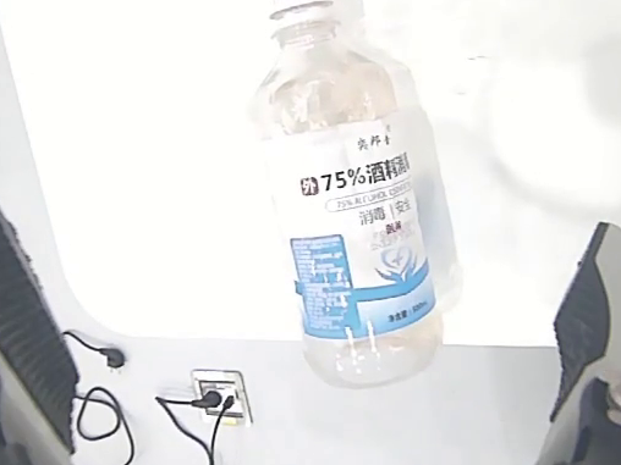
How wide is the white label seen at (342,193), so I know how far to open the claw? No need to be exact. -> 57 millimeters
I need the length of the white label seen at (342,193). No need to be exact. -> 90 millimeters
